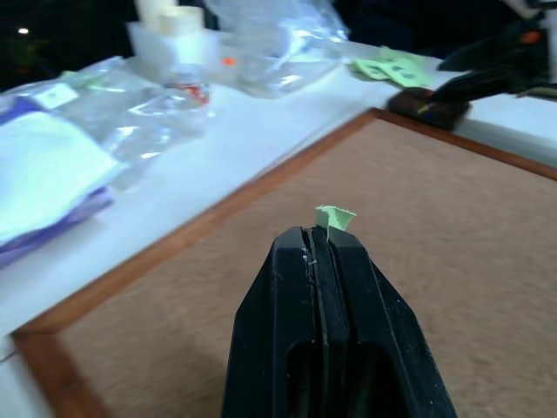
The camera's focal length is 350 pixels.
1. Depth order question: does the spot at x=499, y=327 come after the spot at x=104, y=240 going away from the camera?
No
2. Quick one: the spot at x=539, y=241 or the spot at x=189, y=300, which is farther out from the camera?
The spot at x=539, y=241
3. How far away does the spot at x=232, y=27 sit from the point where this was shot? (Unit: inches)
18.3in
